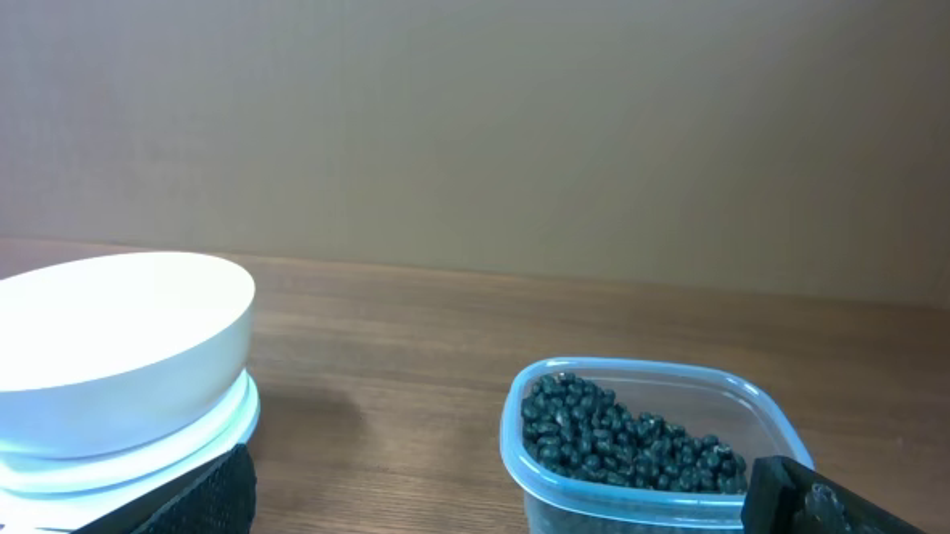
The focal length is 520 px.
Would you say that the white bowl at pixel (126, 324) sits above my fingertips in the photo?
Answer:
yes
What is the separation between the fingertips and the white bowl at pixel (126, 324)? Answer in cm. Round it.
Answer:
39
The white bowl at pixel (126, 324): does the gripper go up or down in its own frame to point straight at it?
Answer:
down
